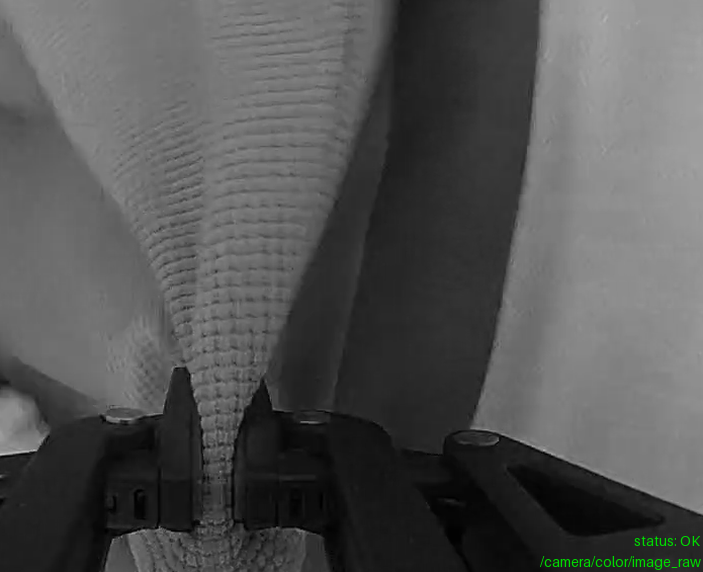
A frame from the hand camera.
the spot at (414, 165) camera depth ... 0.163 metres
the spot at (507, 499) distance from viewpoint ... 0.080 metres
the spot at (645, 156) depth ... 0.131 metres
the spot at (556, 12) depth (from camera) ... 0.140 metres
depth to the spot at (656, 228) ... 0.130 metres
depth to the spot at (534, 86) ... 0.144 metres
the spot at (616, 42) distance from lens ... 0.133 metres
